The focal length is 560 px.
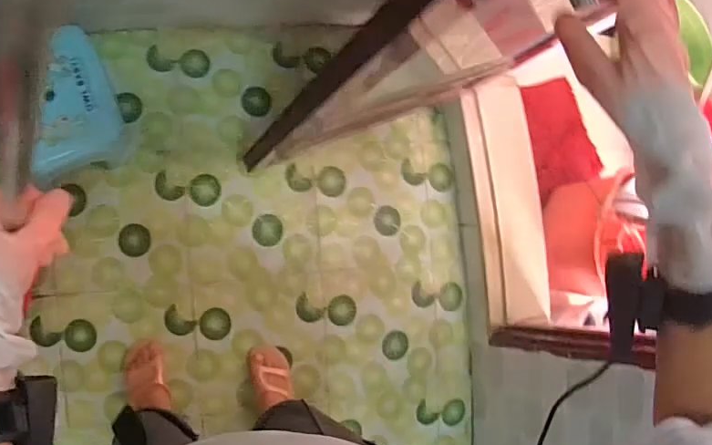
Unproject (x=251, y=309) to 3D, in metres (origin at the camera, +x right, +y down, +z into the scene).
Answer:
(-0.236, 0.198, 1.249)

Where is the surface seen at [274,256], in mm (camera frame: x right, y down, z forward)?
(-188, 78, 1270)

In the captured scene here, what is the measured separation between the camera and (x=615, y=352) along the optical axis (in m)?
0.37

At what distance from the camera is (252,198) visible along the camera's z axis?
1262mm

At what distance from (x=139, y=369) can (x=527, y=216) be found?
1032mm

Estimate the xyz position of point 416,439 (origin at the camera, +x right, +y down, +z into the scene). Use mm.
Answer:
(180, 543, 1365)

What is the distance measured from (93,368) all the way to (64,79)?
631mm

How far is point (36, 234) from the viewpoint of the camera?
34.7 centimetres

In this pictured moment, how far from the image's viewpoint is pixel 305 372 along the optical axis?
1.28m

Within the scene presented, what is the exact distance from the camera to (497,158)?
143.1 cm

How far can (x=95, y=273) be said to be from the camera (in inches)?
44.00

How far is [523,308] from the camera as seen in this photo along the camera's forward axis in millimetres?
1408

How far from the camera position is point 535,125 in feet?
6.04

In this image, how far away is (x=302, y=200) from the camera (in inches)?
51.91

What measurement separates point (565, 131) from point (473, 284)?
0.69m

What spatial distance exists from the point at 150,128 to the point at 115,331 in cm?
46.4
